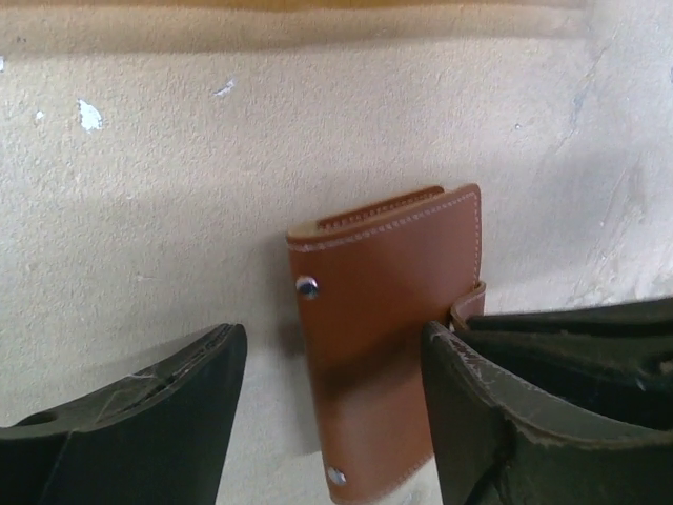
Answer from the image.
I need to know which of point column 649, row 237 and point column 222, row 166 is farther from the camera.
Point column 649, row 237

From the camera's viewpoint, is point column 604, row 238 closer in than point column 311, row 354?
No

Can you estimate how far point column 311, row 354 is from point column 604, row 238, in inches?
6.8 inches

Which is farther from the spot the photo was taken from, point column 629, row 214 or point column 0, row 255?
Point column 629, row 214

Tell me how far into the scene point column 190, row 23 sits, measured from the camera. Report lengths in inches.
4.9 inches

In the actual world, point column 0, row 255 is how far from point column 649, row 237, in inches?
11.3 inches

